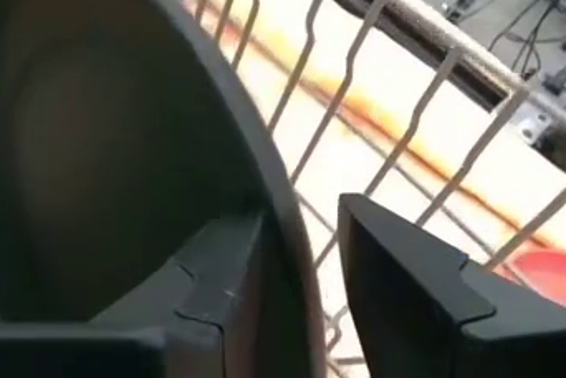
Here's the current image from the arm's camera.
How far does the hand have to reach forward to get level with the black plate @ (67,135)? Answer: Measured along the approach axis, the fingertips are short of the black plate @ (67,135) by 5.3 centimeters.
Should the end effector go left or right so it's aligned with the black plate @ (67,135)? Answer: To grasp the black plate @ (67,135), the jaws have to slide left.
